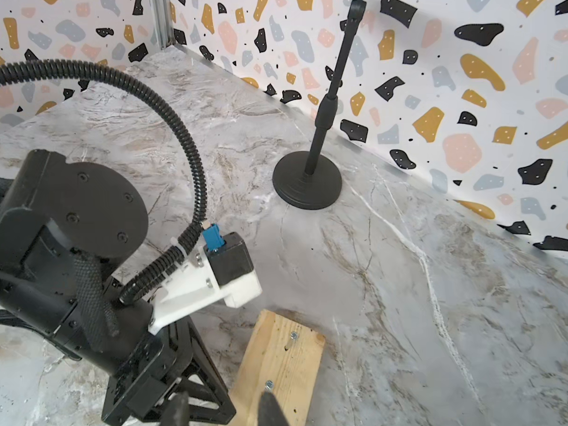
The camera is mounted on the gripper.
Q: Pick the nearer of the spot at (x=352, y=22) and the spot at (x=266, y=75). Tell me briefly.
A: Should be the spot at (x=352, y=22).
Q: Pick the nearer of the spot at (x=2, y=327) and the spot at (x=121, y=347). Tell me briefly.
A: Should be the spot at (x=121, y=347).
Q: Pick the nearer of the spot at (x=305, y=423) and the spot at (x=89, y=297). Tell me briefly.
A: Should be the spot at (x=89, y=297).
